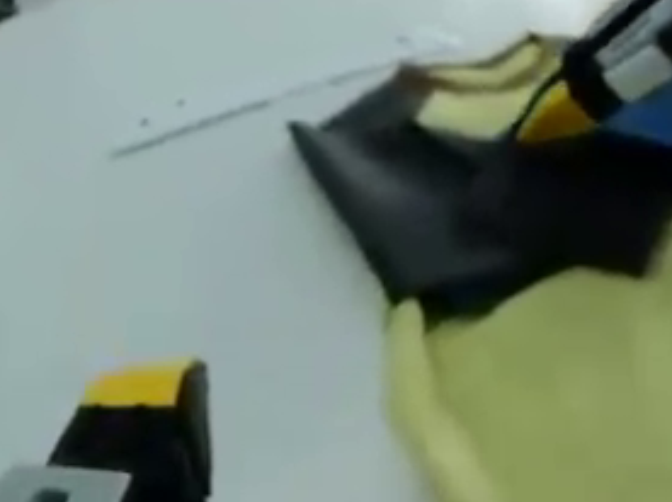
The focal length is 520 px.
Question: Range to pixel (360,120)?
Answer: About 325 millimetres

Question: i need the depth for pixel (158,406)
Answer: About 92 millimetres

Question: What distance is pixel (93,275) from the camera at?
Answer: About 278 millimetres

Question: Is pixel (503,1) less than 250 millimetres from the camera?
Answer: Nope

